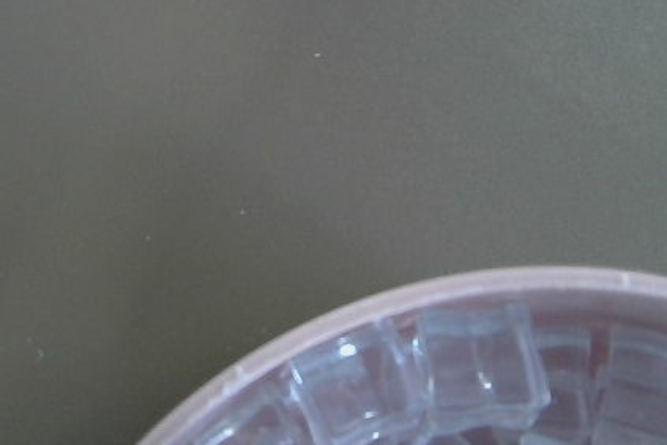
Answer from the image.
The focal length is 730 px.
Would the ice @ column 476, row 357 be in the half of this photo touching the neighbouring image if the neighbour went on the left? no
If an object sitting exactly at the photo's centre swapped places with the ice, which way would that object move, left or right? right
